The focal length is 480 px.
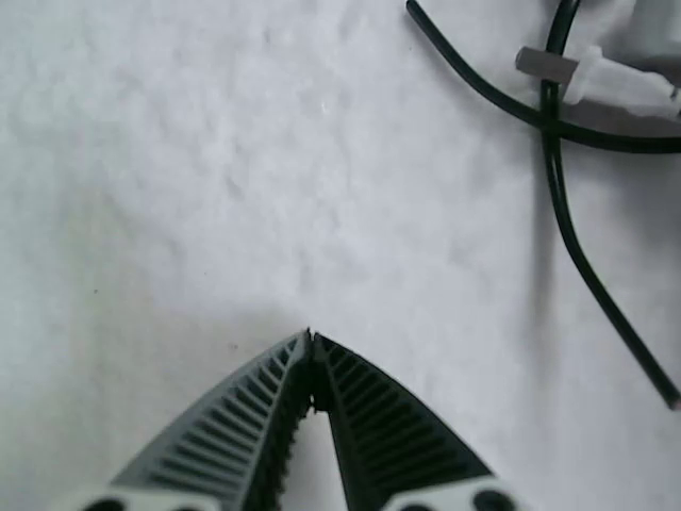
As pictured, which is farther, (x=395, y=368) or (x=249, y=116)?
(x=249, y=116)

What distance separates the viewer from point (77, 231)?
161mm

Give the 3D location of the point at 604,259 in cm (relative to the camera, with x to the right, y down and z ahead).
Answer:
(7.3, 0.1, 13.4)

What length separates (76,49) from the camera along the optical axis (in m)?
0.173

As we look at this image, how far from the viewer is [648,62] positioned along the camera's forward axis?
13.4cm

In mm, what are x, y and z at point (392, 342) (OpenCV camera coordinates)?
(15, 25, 139)

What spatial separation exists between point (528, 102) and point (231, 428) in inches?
4.81

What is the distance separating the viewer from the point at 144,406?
0.147 meters

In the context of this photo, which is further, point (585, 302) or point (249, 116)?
point (249, 116)

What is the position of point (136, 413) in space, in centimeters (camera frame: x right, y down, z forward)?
(-6.2, 4.8, 14.7)

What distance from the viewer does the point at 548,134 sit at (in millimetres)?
138

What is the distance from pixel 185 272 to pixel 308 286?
0.040m

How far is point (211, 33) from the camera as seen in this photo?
16.5cm

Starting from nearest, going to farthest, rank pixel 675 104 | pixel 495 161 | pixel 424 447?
pixel 424 447
pixel 675 104
pixel 495 161

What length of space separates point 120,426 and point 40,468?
0.030 meters

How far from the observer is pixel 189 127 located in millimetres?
161

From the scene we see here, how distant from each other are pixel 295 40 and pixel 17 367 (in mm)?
140

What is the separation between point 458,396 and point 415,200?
58 millimetres

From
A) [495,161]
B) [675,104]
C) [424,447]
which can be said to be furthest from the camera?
[495,161]

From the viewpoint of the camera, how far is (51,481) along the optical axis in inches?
5.82

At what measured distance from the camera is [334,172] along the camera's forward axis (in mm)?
150

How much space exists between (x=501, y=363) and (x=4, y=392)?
155 millimetres

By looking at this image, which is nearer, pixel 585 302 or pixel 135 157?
pixel 585 302
